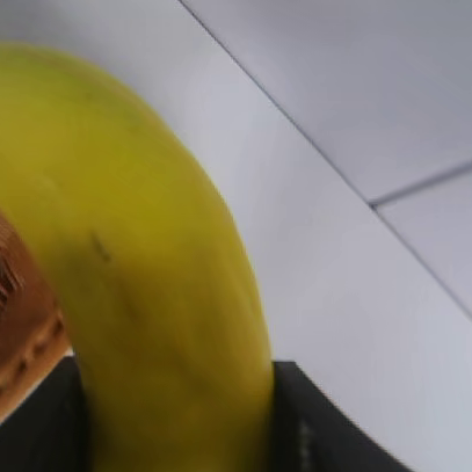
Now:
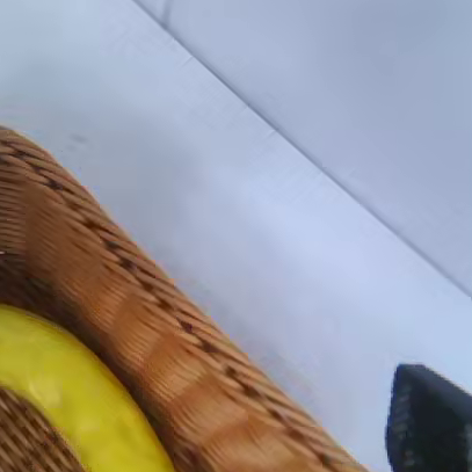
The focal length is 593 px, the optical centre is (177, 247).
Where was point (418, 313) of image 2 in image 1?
[156, 56]
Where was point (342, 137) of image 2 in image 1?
out of view
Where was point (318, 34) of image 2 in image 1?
out of view
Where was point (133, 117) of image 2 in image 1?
out of view
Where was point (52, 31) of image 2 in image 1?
out of view
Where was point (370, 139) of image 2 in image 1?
out of view
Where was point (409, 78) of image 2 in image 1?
out of view
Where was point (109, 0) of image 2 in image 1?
out of view
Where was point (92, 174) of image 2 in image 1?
out of view
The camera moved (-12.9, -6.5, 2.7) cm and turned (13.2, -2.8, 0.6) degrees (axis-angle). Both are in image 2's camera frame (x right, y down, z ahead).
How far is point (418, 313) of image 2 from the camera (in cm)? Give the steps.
In image 1: (156, 56)
Lens distortion: small
Corrected for the turn = (156, 56) rotated by (-13.2, 2.8, -0.6) degrees = (184, 199)
Parallax in x = 184 - 418 = -234 px
Pixels from centre = 184 - 177 = 7 px
Depth = (focal length * move right - pixels from centre * move ahead) / parallax = (593 * (-12.9) - 7 * 2.7) / (-234) = (-7649.7 - 18.9) / (-234) = -7668.6 / (-234) = 32.8 cm
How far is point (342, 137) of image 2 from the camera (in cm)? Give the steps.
In image 1: out of view, so can't triangulate
Depth ~ 33.9 cm
